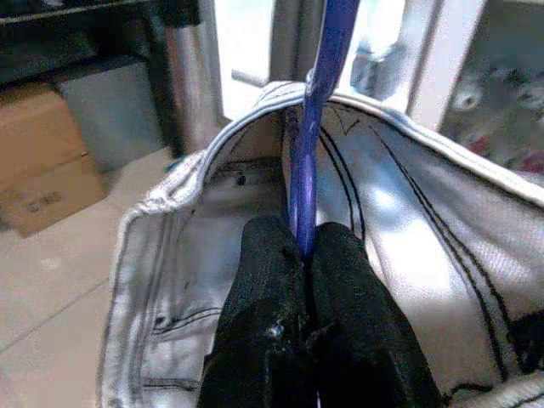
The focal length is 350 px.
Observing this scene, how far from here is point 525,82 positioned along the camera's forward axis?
2.059 ft

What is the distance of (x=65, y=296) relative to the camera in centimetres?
98.0

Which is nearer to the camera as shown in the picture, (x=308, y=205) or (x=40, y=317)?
(x=308, y=205)

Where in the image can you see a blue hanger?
(319, 111)

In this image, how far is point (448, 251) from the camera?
4.02 inches

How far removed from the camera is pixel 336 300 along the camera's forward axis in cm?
6.6

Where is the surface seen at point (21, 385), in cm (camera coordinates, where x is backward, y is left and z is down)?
(-82.1, 59.6, 44.2)

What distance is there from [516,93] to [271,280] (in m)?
0.773

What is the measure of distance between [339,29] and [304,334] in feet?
0.198

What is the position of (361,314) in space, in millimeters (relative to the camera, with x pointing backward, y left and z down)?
(-62, -16, 21)

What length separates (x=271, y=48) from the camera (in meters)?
1.054

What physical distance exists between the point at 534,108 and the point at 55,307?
123.6cm

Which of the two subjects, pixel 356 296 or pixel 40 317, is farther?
pixel 40 317

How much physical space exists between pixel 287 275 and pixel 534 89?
0.765 metres

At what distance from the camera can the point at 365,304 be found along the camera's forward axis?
64 mm

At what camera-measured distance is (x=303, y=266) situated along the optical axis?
75 mm

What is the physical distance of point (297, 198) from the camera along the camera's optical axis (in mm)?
90

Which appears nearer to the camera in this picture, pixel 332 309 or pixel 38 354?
pixel 332 309
